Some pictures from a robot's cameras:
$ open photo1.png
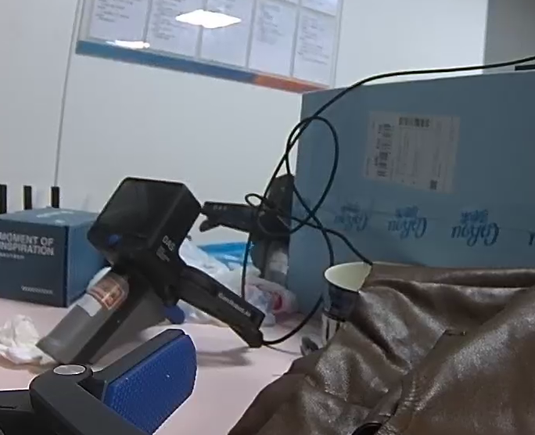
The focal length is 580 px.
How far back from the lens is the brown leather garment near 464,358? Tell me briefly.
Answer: The brown leather garment near 464,358 has a depth from the camera of 0.8 feet.
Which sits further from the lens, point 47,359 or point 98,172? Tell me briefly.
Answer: Between point 47,359 and point 98,172, the one that lies farther from the camera is point 98,172.
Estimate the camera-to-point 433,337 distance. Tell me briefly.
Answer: The z-distance from the camera to point 433,337 is 0.9 feet.
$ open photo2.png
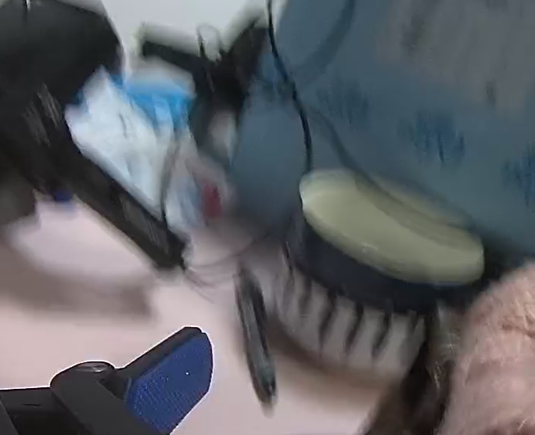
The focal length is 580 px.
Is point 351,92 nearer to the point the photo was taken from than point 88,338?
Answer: No
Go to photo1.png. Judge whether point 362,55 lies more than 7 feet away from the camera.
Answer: Yes
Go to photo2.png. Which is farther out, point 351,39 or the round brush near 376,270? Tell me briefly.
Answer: As for point 351,39 and the round brush near 376,270, the farther away is point 351,39.
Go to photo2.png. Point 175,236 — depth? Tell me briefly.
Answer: The distance between the lens and point 175,236 is 1.0 feet.
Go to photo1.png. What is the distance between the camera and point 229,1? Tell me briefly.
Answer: Point 229,1 sits 7.4 feet from the camera.
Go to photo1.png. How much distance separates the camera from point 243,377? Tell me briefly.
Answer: The distance from the camera to point 243,377 is 1.6 feet.
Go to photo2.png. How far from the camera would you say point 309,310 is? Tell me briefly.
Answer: Point 309,310 has a depth from the camera of 1.0 feet.
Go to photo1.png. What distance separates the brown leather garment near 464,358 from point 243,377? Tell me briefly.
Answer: The distance of the brown leather garment near 464,358 from point 243,377 is about 0.9 feet.
